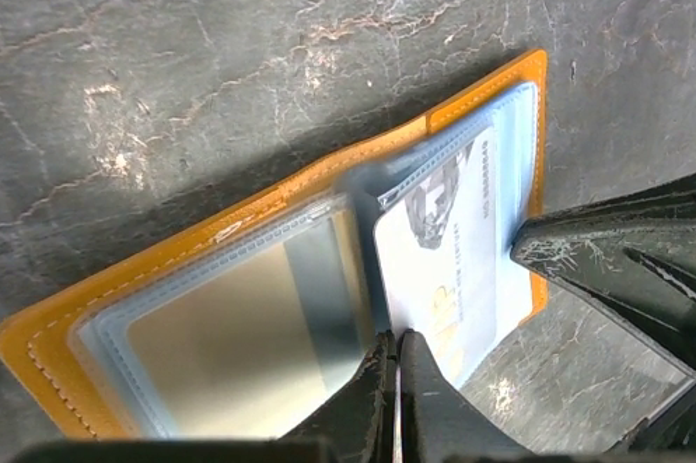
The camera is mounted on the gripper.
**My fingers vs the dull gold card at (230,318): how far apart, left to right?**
0.036 m left, approximately.

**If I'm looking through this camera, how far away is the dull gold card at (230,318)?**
Approximately 0.120 m.

